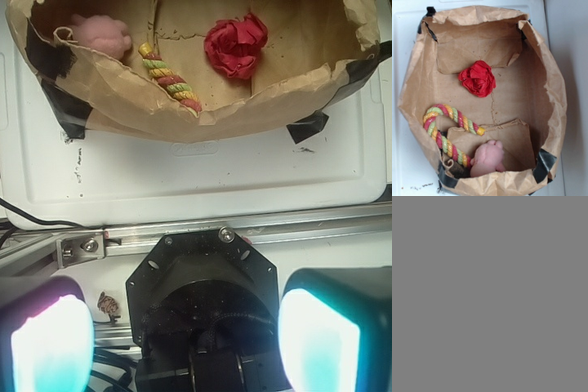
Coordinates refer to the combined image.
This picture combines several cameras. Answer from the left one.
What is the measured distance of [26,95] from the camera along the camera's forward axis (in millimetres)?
260

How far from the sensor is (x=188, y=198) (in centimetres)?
26.8

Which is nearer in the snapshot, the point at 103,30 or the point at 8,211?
the point at 103,30

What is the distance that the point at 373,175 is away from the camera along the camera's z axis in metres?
0.282

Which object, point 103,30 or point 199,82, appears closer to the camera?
point 103,30

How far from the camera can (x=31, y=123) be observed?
0.855 ft

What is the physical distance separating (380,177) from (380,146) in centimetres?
3.3

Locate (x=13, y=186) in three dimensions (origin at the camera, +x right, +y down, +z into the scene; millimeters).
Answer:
(-187, -10, 258)

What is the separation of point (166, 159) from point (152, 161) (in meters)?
0.014

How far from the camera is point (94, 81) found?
0.134 m

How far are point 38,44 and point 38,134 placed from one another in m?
0.159

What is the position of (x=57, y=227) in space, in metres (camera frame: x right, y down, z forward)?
(-0.140, 0.032, 0.260)

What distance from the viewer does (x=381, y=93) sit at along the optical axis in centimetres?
28.5

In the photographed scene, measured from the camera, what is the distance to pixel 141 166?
0.267m

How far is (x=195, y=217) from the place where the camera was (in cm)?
26.9

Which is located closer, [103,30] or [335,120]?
[103,30]

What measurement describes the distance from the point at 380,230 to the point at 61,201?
33.2 centimetres
